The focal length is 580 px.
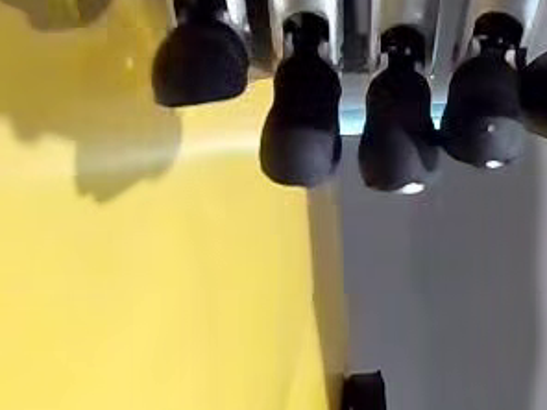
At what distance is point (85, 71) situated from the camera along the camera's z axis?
0.314ft

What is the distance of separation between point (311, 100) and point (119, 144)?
36 millimetres

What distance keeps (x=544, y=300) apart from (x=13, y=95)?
68.2 cm

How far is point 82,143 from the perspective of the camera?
9.5cm

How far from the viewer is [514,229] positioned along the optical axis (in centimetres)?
63.4

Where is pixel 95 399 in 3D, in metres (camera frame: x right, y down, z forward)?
(-0.028, 0.031, 0.100)

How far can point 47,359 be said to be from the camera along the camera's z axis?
0.09m

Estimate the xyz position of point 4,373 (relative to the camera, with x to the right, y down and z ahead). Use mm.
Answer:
(-33, 21, 78)

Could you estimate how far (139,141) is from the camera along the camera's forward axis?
0.12 meters

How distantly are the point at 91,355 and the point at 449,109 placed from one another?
0.08 m

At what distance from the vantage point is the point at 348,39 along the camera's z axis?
12.1cm

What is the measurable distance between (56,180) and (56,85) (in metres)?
0.01

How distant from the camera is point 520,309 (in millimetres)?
660

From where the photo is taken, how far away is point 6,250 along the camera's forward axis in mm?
79

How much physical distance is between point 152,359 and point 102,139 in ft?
0.15

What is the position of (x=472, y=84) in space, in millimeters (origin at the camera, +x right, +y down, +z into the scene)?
(38, -23, 106)

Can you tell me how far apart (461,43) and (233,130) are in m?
0.08

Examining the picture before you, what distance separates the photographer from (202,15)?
0.12 meters
